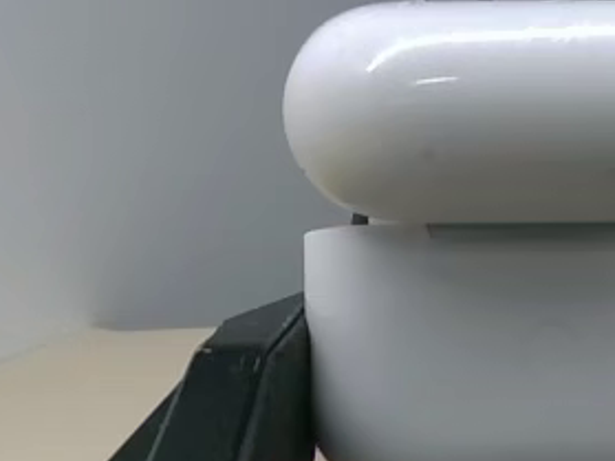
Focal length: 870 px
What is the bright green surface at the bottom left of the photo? The surface at the bottom left is pale beige, not bright green.
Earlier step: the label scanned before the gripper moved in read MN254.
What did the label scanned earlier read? MN254
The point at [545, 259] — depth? 8.4 centimetres
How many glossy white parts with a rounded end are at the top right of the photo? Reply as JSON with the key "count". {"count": 1}
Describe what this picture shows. A close-up shows a glossy white rounded shape above a matte white curved one, with a dark angular part beside them, a grey background and a pale beige surface.
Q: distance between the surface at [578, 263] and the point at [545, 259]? 0.3 centimetres
